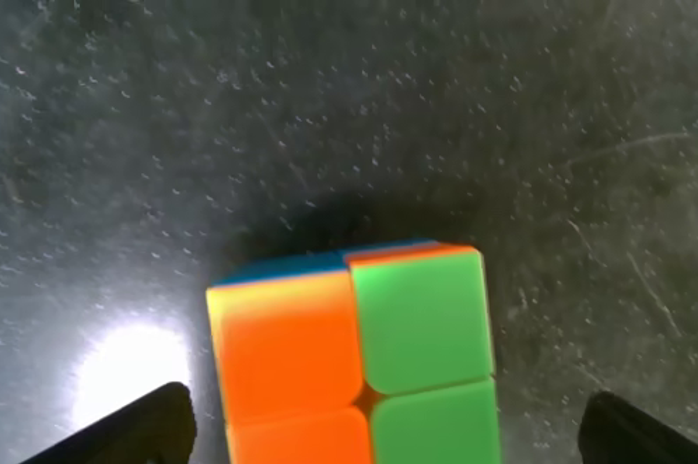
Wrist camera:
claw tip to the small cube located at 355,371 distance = 14 mm
